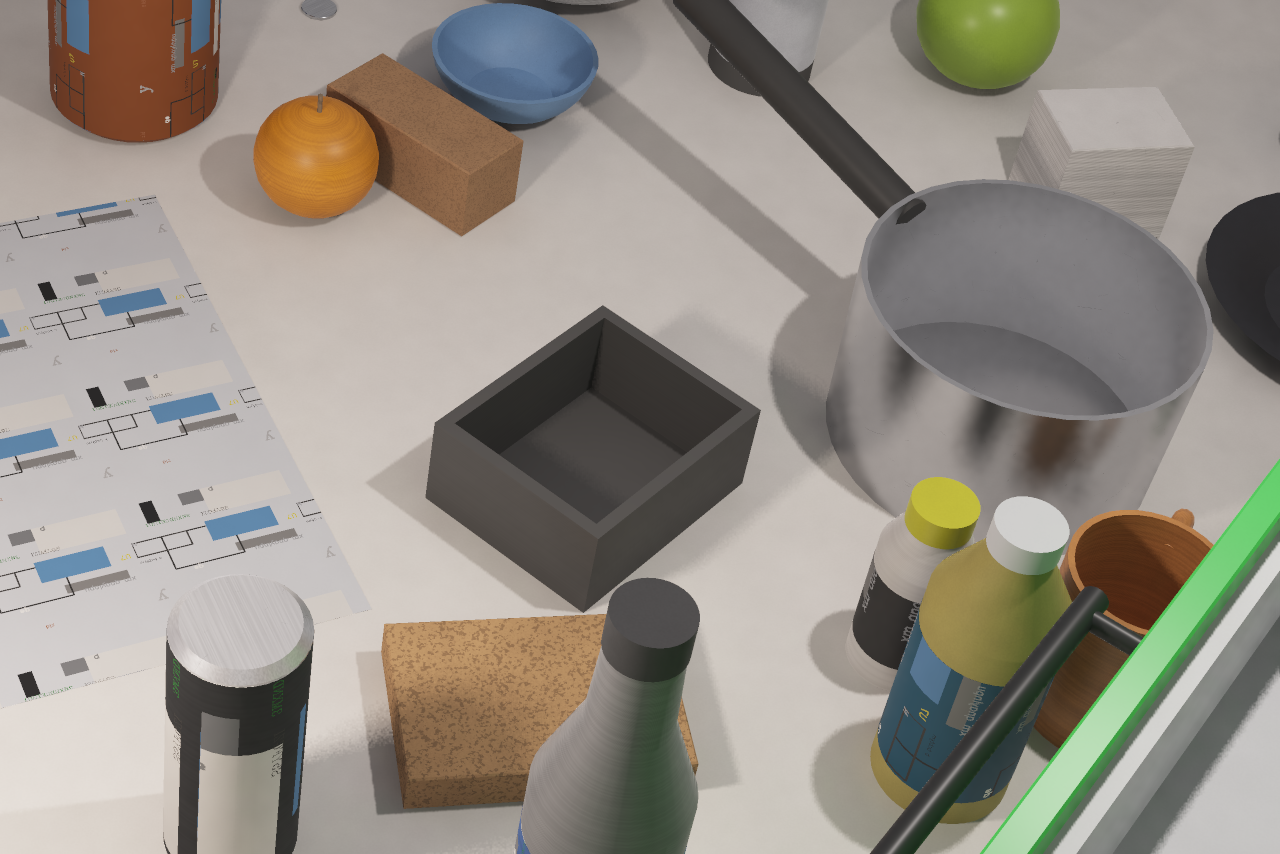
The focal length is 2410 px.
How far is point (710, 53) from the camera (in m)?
1.39
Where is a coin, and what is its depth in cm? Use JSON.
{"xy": [319, 9], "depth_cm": 137.1}
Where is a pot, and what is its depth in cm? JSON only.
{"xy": [991, 324], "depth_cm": 125.7}
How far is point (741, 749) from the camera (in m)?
1.04
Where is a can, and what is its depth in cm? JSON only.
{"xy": [235, 717], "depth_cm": 87.0}
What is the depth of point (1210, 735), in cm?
88.5
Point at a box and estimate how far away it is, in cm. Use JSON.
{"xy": [433, 144], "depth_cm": 123.4}
